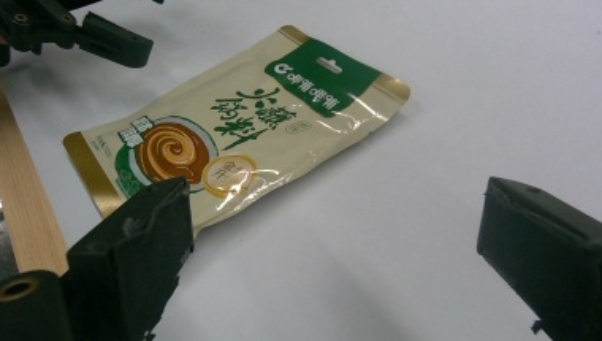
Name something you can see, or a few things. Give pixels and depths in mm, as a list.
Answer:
- pouch [232, 127]: 209 mm

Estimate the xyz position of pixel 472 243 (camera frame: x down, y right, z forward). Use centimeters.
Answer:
(3.6, 8.5, 16.7)

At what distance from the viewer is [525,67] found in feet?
0.79

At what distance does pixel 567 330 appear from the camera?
0.06 metres

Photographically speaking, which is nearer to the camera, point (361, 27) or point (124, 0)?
point (361, 27)

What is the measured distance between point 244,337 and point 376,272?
0.218 ft

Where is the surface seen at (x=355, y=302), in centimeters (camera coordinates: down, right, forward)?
(6.0, 2.5, 15.5)

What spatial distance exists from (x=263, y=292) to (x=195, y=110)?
12.3 cm

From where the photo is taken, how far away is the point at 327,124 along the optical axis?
210mm

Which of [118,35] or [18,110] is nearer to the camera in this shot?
[118,35]

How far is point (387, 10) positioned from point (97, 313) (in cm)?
31.0

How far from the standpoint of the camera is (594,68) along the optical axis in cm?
23.5

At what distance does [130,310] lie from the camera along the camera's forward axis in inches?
2.51

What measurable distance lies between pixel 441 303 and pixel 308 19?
0.811 feet

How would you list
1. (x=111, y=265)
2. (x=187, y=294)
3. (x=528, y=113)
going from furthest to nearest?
(x=528, y=113) → (x=187, y=294) → (x=111, y=265)

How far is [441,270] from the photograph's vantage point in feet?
0.53

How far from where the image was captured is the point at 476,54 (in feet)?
0.83

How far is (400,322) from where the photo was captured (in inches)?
5.84
